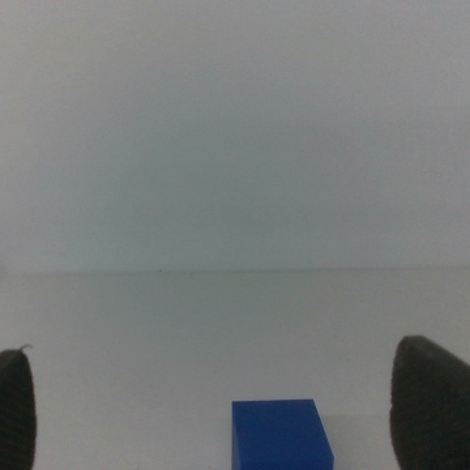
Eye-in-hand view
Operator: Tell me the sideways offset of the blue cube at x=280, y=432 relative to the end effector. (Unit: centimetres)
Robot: right: 4.6 cm
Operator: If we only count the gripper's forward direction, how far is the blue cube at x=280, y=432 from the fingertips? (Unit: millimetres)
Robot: approximately 176 mm
